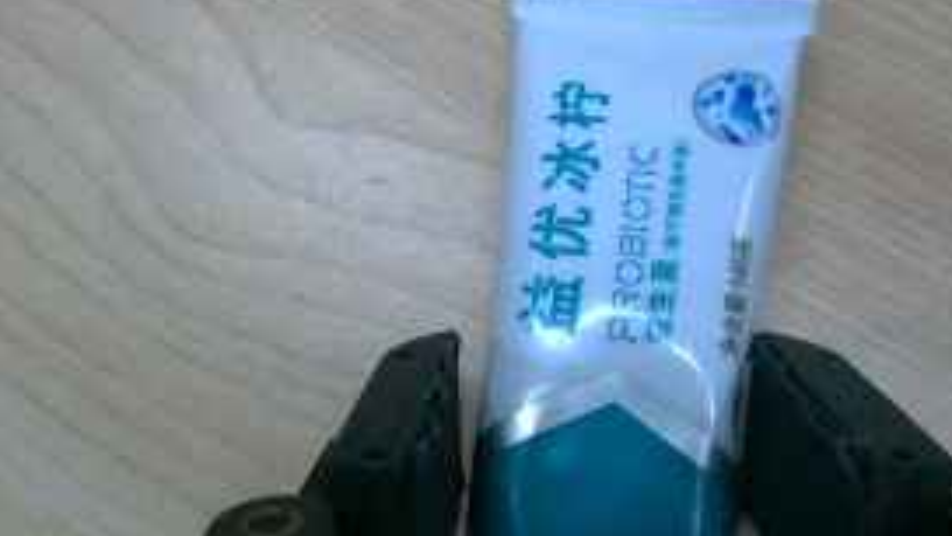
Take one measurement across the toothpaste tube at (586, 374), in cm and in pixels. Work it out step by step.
Physical size ≈ 3.2 cm
Endpoints: (488, 365), (739, 388)
Size in the image = √((739 - 488)² + (388 - 365)²) = 252 px
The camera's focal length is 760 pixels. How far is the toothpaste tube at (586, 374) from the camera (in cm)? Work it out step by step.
Depth = focal length × physical size / size in the image = 760 × 3.2 / 252 = 9.7 cm
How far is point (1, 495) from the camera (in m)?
0.119
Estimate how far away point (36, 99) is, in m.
0.131
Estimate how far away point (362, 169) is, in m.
0.125
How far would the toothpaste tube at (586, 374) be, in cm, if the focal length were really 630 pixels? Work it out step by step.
Depth = focal length × physical size / size in the image = 630 × 3.2 / 252 = 8.0 cm
